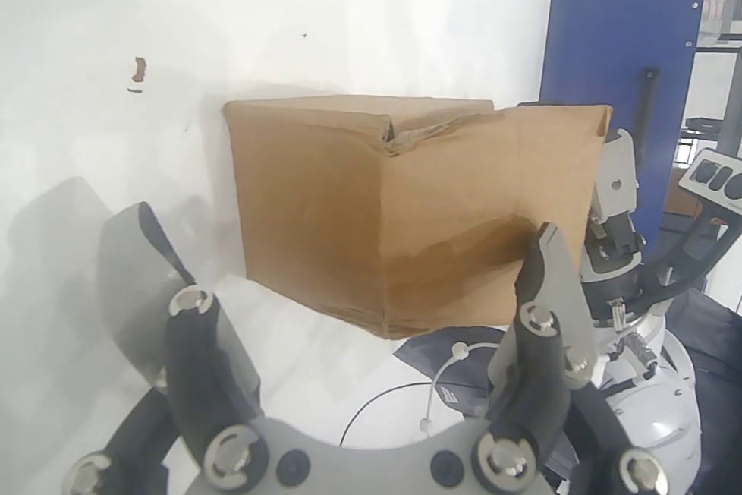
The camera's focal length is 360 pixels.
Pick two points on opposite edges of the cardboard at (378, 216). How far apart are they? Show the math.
Real size ≈ 14.7 cm
Edges: (240, 212), (585, 224)
Apparent size = √((585 - 240)² + (224 - 212)²) = 345 px
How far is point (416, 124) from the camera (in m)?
0.113
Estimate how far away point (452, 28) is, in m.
0.287
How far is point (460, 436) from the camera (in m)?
0.065
